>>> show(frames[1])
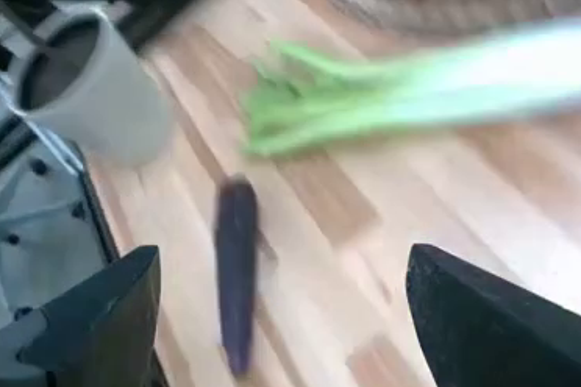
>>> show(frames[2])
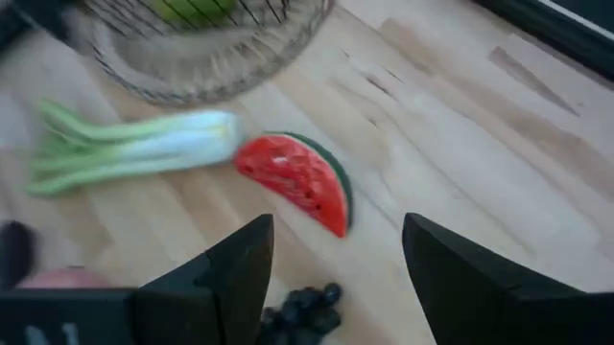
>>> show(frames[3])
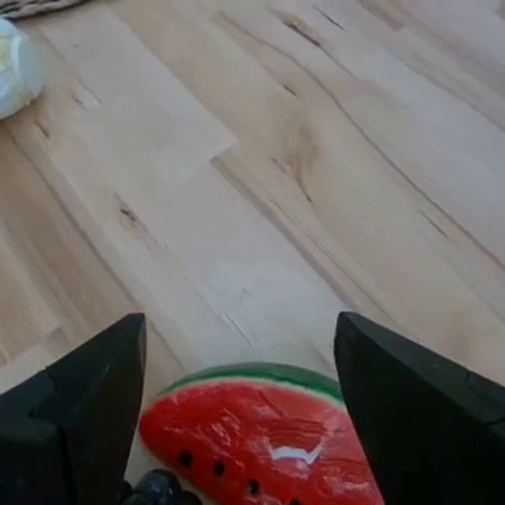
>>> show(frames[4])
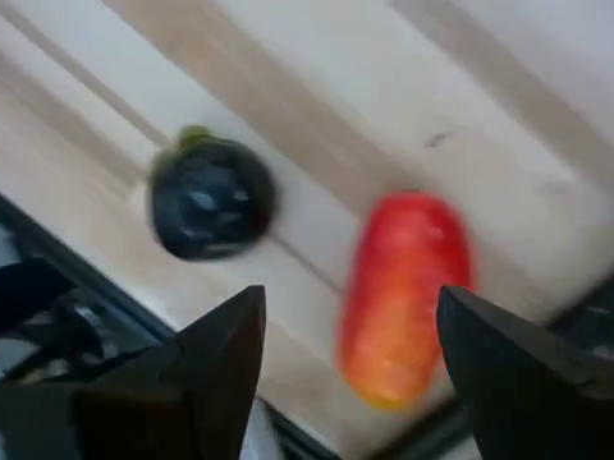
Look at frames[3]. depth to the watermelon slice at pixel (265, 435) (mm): 166
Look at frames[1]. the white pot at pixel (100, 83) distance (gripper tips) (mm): 406
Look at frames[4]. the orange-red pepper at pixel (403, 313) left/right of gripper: right
